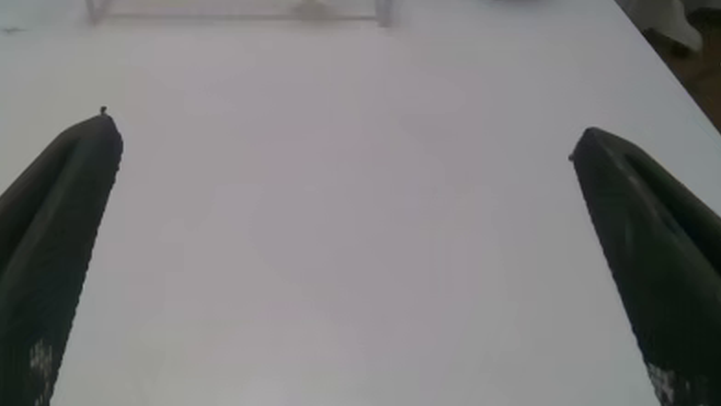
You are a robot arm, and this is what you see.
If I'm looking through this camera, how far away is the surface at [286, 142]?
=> approx. 14.4 inches
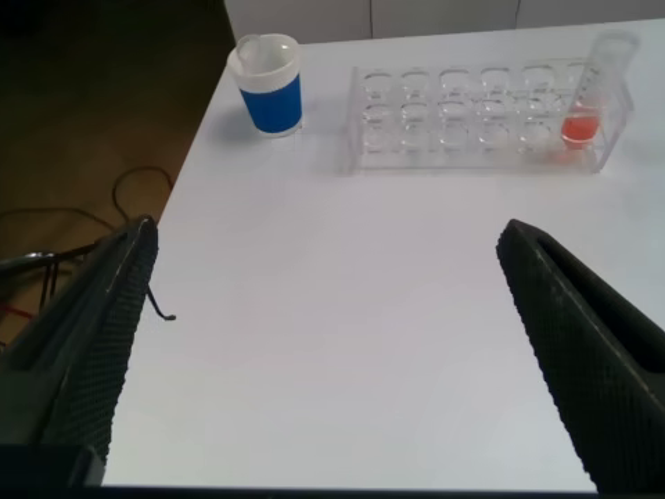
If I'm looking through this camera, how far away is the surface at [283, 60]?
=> approx. 18.6 inches
